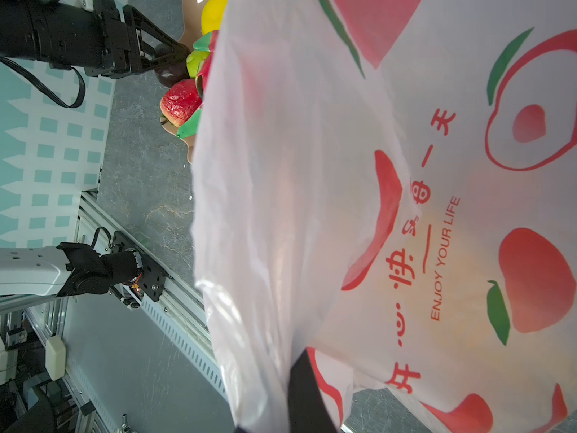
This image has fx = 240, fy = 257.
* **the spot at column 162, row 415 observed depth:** 21.3 inches.
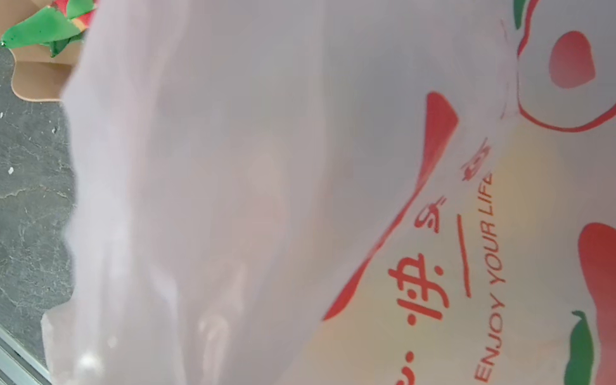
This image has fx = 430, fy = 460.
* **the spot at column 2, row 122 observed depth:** 15.8 inches.
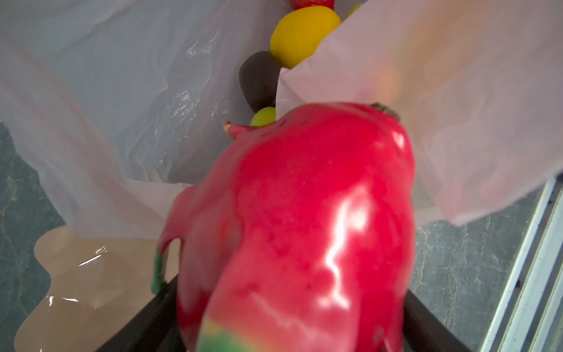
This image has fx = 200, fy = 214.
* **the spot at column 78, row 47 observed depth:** 11.3 inches.
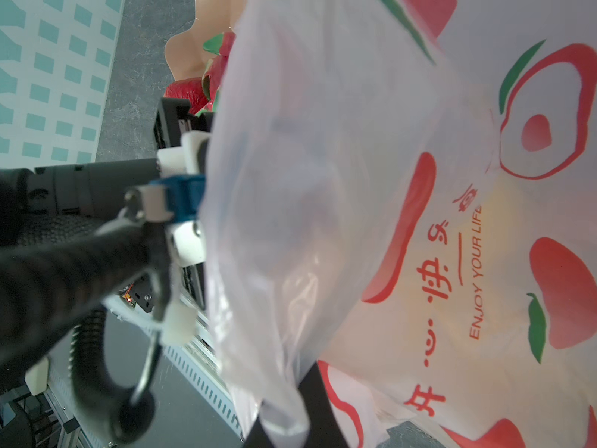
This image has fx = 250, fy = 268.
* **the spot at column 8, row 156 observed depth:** 21.1 inches.
